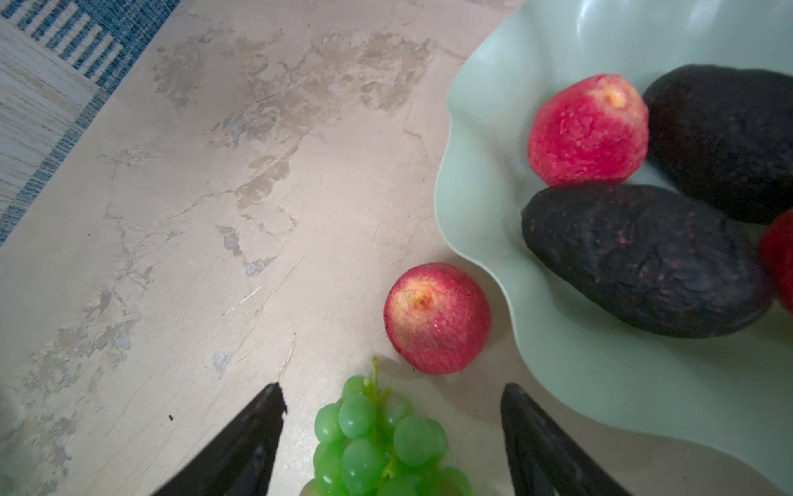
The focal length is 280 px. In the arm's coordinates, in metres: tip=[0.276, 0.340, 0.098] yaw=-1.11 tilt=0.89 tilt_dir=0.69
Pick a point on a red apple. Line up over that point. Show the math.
Red apple: pixel (436, 314)
Spot straight below the gripper: (425, 388)
Error right in the picture ≈ 0.015 m
Error up in the picture ≈ 0.032 m
Picture right, in the arm's axes = (cos(yaw), sin(yaw)) = (cos(-1.11), sin(-1.11)) = (0.445, -0.896)
Picture up, in the arm's axes = (-sin(yaw), cos(yaw)) = (0.896, 0.445)
Move = error right · picture right + error up · picture up = 0.015 · (0.445, -0.896) + 0.032 · (0.896, 0.445) = (0.035, 0.001) m
New position = tip + move = (0.276, 0.340) + (0.035, 0.001) = (0.311, 0.341) m
Distance to move = √(0.035² + 0.001²) = 0.035 m
Lined up to begin with (within 0.02 m)? 0.035 ≥ 0.02, so no
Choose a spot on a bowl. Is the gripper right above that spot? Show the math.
Bowl: pixel (706, 391)
Spot straight below the gripper: (425, 388)
Error right in the picture ≈ 0.107 m
Error up in the picture ≈ 0.003 m
Picture right, in the arm's axes = (cos(yaw), sin(yaw)) = (cos(-1.11), sin(-1.11)) = (0.445, -0.896)
Picture up, in the arm's axes = (-sin(yaw), cos(yaw)) = (0.896, 0.445)
Move = error right · picture right + error up · picture up = 0.107 · (0.445, -0.896) + 0.003 · (0.896, 0.445) = (0.050, -0.095) m
New position = tip + move = (0.276, 0.340) + (0.050, -0.095) = (0.326, 0.245) m
Distance to move = √(0.050² + (-0.095)²) = 0.107 m
Lined up (within 0.02 m)? 0.107 ≥ 0.02, so no
